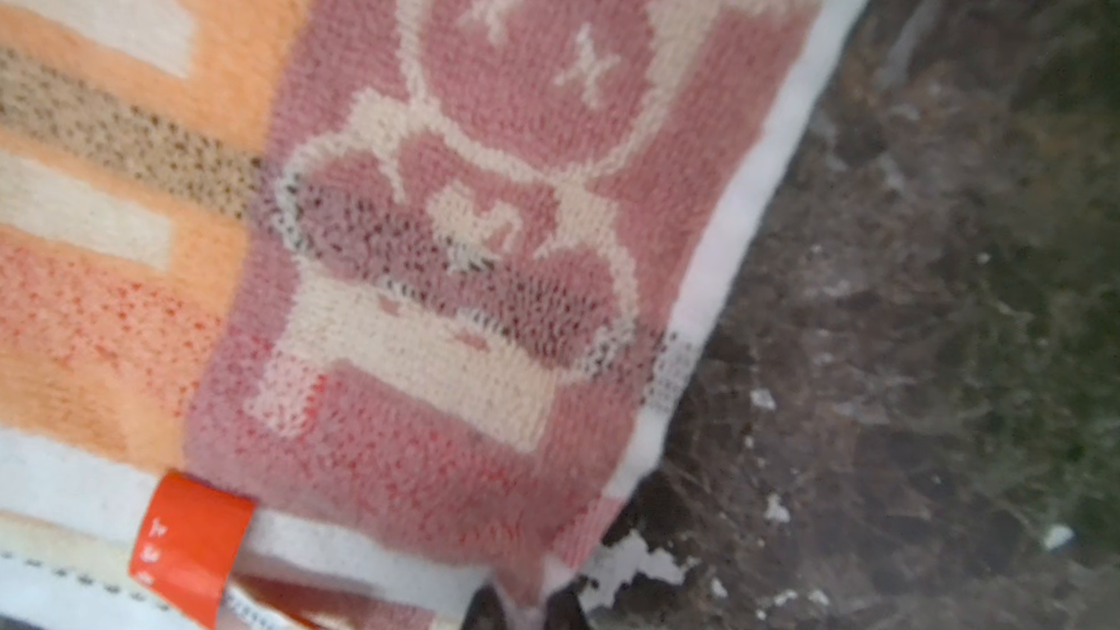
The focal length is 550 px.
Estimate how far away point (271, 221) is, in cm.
7.9
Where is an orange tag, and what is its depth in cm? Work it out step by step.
Position in the image: (195, 518)
Opposite edges: (170, 602), (208, 485)
Size in the image = √((208 − 170)² + (602 − 485)²) = 123 px
Actual size ≈ 1.8 cm
Depth = focal length × actual size / size in the image = 550 × 1.8 / 123 = 8.0 cm
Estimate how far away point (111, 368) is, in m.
0.08
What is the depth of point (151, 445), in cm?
8.7
